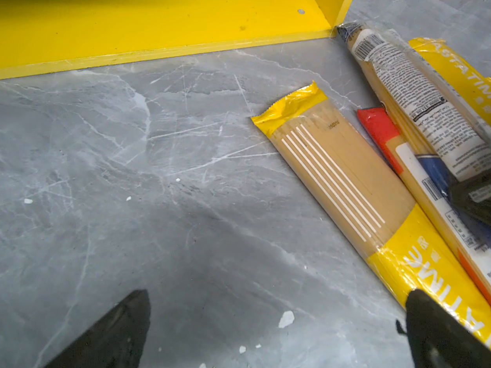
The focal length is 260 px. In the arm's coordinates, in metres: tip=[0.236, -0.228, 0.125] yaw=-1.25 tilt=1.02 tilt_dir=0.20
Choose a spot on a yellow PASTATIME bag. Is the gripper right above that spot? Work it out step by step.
Yellow PASTATIME bag: at (346, 179)
Spot straight below the gripper: (245, 316)
Offset right in the picture ≈ 0.079 m
Offset up in the picture ≈ 0.096 m
Picture right, in the arm's axes = (cos(yaw), sin(yaw)) = (cos(-1.25), sin(-1.25)) = (0.315, -0.949)
Picture up, in the arm's axes = (-sin(yaw), cos(yaw)) = (0.949, 0.315)
Move = offset right × picture right + offset up × picture up = 0.079 × (0.315, -0.949) + 0.096 × (0.949, 0.315) = (0.116, -0.045) m
Goal = tip + move = (0.236, -0.228) + (0.116, -0.045) = (0.352, -0.273) m
Length of the move = √(0.116² + (-0.045)²) = 0.124 m
Lined up (within 0.02 m)? 0.124 ≥ 0.02, so no
